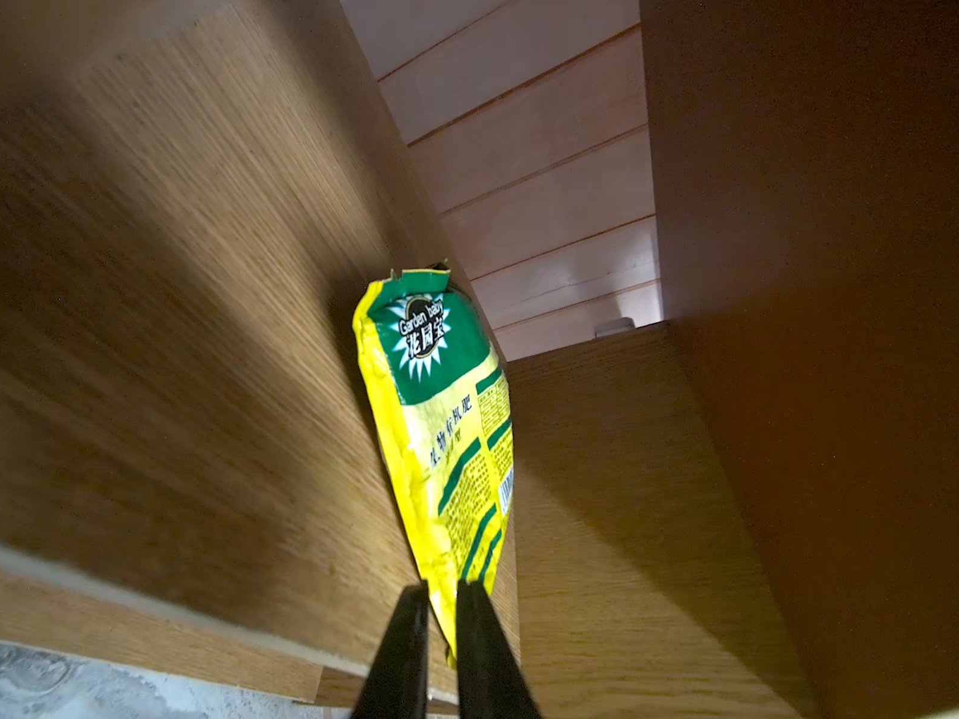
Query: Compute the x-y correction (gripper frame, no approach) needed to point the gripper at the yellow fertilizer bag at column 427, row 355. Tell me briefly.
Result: You'd move 0.6 cm to the left and 2.7 cm up.
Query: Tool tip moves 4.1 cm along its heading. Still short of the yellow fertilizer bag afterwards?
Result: yes
